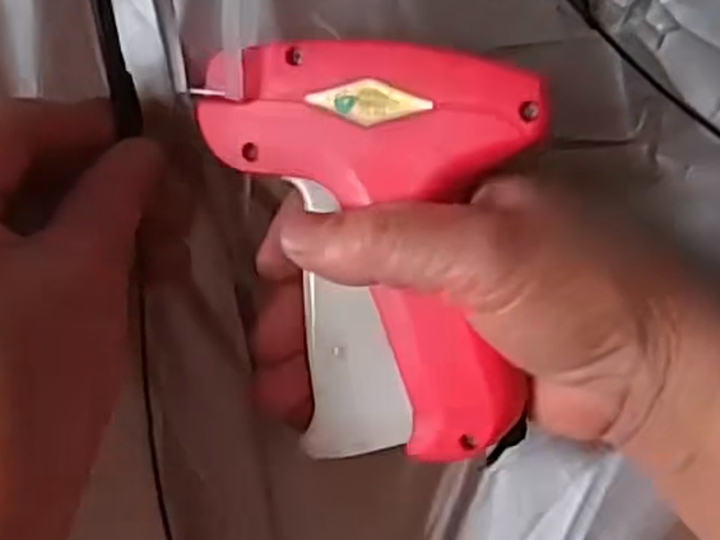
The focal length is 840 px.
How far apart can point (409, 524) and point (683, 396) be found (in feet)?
0.367

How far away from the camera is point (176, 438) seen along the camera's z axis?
289 millimetres

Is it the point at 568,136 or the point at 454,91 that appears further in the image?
the point at 568,136

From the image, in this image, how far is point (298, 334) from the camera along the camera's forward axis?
0.843 feet

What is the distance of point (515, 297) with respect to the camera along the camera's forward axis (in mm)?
212

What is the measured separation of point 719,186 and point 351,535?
0.169 meters

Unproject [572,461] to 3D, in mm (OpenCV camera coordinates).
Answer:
(70, 64, 274)

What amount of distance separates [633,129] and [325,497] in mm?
161

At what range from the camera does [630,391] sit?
0.726 ft

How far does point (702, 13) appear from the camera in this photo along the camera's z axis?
259 mm

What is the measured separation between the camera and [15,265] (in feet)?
0.725

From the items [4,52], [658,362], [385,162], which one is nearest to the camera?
[658,362]

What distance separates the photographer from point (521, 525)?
275mm

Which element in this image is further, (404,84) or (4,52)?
(4,52)

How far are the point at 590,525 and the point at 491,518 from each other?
3.3 cm

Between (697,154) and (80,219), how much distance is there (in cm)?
19.0

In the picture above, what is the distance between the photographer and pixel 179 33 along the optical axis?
261mm

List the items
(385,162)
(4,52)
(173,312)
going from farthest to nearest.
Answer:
(173,312), (4,52), (385,162)

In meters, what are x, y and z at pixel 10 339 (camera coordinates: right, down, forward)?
(-0.084, 0.017, 0.214)

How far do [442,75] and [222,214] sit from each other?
0.326ft

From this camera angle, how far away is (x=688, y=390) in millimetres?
212

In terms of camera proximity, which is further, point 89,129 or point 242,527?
point 242,527

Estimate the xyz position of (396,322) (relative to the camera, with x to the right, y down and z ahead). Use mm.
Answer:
(11, 15, 247)
